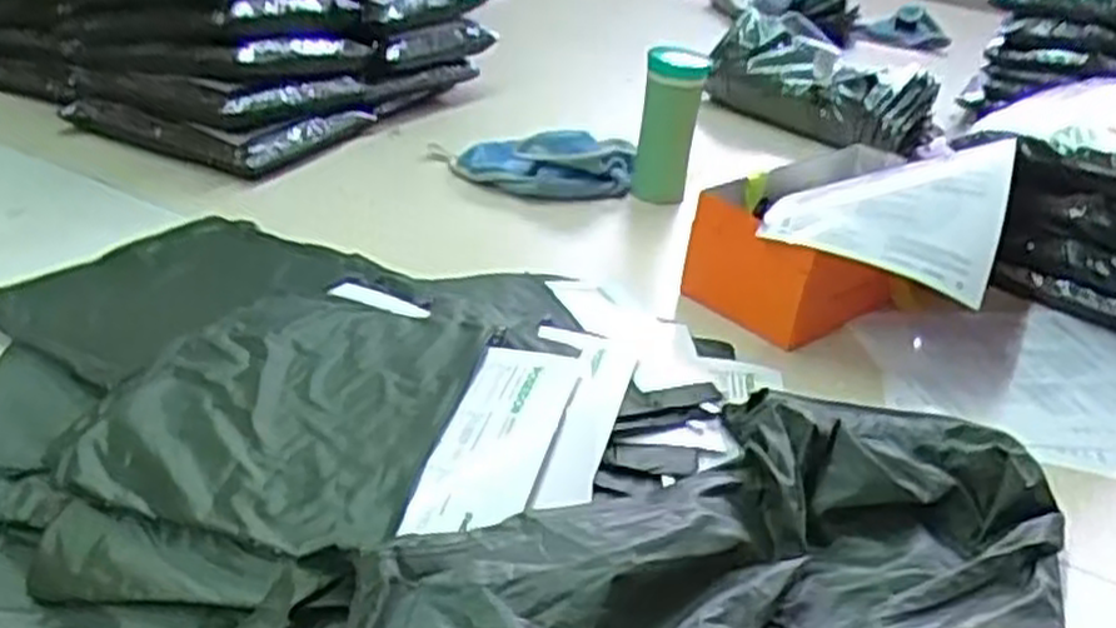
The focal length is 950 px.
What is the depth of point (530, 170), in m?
1.218
